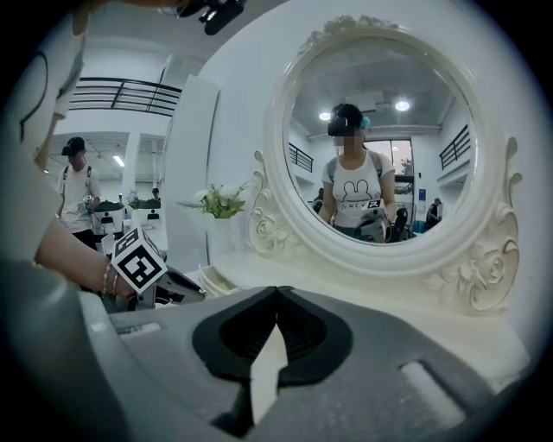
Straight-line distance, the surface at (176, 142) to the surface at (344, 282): 98.2 centimetres.
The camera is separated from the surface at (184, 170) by 64.2 centimetres.
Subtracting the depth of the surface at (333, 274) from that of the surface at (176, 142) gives 32.2 centimetres.
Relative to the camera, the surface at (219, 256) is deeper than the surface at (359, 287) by 16.4 centimetres.
